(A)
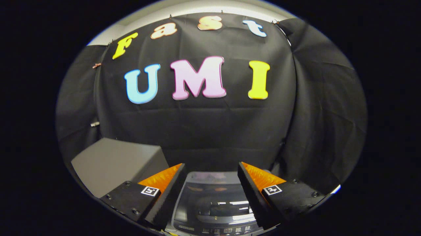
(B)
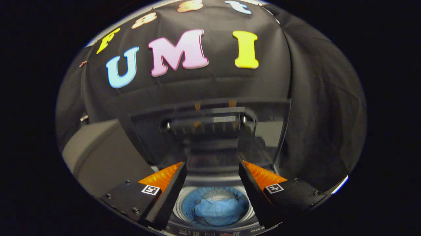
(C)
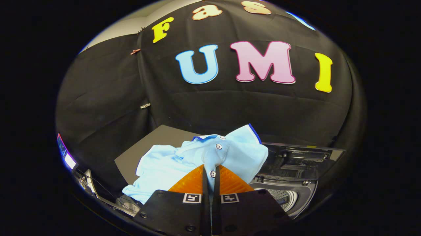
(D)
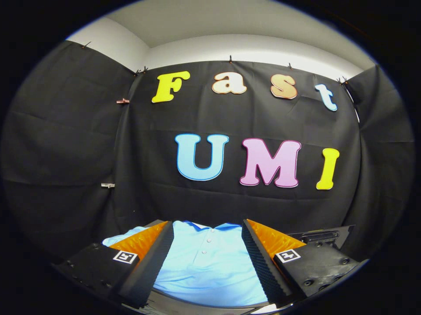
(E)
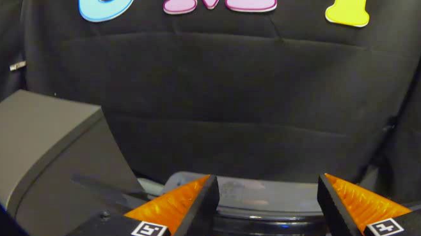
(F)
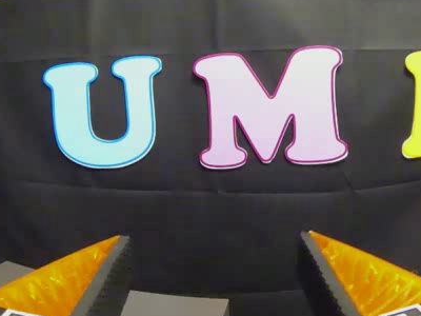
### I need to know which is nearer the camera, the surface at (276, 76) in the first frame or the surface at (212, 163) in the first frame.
the surface at (276, 76) in the first frame

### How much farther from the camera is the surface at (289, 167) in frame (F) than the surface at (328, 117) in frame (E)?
136 millimetres

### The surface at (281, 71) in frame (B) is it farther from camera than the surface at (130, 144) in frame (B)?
yes

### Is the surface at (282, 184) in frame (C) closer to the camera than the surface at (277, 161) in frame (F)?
yes

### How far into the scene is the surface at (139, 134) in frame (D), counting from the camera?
~948 millimetres

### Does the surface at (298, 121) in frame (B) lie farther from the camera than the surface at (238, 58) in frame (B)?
yes

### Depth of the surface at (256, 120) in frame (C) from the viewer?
~727 millimetres

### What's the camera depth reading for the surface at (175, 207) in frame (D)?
~866 millimetres

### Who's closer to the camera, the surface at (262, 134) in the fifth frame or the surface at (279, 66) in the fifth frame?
the surface at (279, 66) in the fifth frame

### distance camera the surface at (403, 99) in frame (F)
~772 millimetres

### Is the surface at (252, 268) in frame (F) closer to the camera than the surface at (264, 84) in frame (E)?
no

